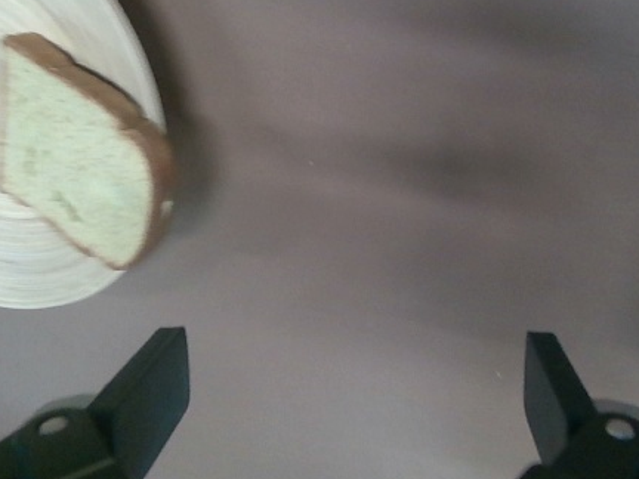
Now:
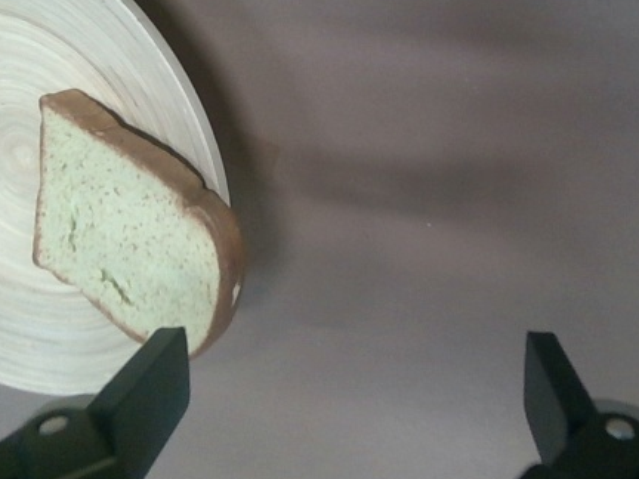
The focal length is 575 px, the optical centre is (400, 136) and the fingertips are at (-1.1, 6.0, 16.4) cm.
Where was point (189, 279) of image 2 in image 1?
[126, 194]
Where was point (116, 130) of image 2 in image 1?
[68, 68]
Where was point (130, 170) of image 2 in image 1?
[79, 100]
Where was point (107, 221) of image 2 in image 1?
[59, 146]
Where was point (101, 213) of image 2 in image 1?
[54, 140]
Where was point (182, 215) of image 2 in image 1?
[122, 137]
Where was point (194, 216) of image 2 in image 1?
[131, 138]
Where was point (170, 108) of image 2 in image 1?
[114, 48]
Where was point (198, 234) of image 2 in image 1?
[134, 153]
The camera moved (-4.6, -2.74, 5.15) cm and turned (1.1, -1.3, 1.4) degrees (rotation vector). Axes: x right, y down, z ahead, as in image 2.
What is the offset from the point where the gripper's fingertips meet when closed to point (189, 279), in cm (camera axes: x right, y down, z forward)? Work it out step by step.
In image 1: (126, 194)
Lens distortion: small
With the camera's turn undone = (126, 194) rotated by (-1.1, 1.3, -1.4) degrees = (143, 211)
Disparity in y = 211 - 279 = -68 px
Pixels from centre = 211 - 136 = 75 px
Depth = (focal length * move down - pixels from centre * move ahead) / disparity = (575 * (-2.74) - 75 * 5.15) / (-68) = (-1575.5 - 386.25) / (-68) = -1961.75 / (-68) = 28.8 cm
Right of the camera = (x - centre x) * depth / focal length = (189 - 400) * 28.8 / 575 = -10.6 cm
Down from the camera = (y - centre y) * depth / focal length = (279 - 136) * 28.8 / 575 = 7.2 cm
Offset = (right, down, depth) - fingertips = (-10.6, 7.2, 28.8) - (-1.1, 6.0, 16.4) = (-9.5, 1.2, 12.4) cm
Between the fingers? no
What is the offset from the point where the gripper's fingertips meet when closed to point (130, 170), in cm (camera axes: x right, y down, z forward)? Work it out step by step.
In image 1: (79, 100)
Lens distortion: small
With the camera's turn undone = (79, 100) rotated by (-1.1, 1.3, -1.4) degrees = (96, 119)
Disparity in y = 119 - 170 = -51 px
Pixels from centre = 119 - 136 = -17 px
Depth = (focal length * move down - pixels from centre * move ahead) / disparity = (575 * (-2.74) - (-17) * 5.15) / (-51) = (-1575.5 - (-87.55)) / (-51) = -1487.95 / (-51) = 29.2 cm
Right of the camera = (x - centre x) * depth / focal length = (130 - 400) * 29.2 / 575 = -13.7 cm
Down from the camera = (y - centre y) * depth / focal length = (170 - 136) * 29.2 / 575 = 1.7 cm
Offset = (right, down, depth) - fingertips = (-13.7, 1.7, 29.2) - (-1.1, 6.0, 16.4) = (-12.6, -4.3, 12.8) cm
Between the fingers? no
